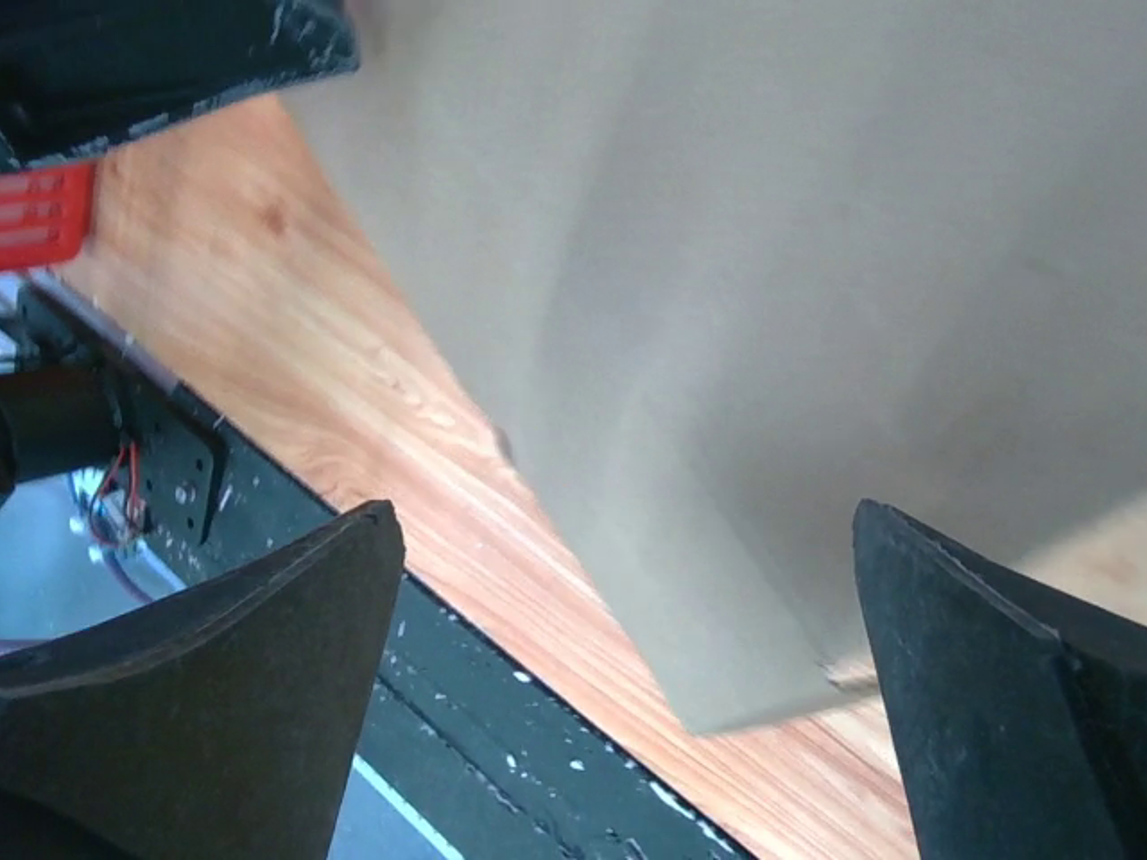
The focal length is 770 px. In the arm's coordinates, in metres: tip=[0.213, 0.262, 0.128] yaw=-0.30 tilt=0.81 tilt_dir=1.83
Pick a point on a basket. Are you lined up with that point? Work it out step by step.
Basket: at (9, 223)
Where the gripper would land if it went straight down: (707, 458)
Offset right in the picture ≈ -0.398 m
Offset up in the picture ≈ 0.073 m
Picture right, in the arm's axes = (cos(yaw), sin(yaw)) = (cos(-0.30), sin(-0.30)) = (0.955, -0.296)
Picture up, in the arm's axes = (-sin(yaw), cos(yaw)) = (0.296, 0.955)
Move = offset right * picture right + offset up * picture up = -0.398 * (0.955, -0.296) + 0.073 * (0.296, 0.955) = (-0.358, 0.188) m
Target = tip + move = (0.213, 0.262) + (-0.358, 0.188) = (-0.145, 0.450) m
Length of the move = sqrt((-0.358)^2 + 0.188^2) = 0.404 m
Lined up (within 0.02 m)? 0.404 >= 0.02, so no
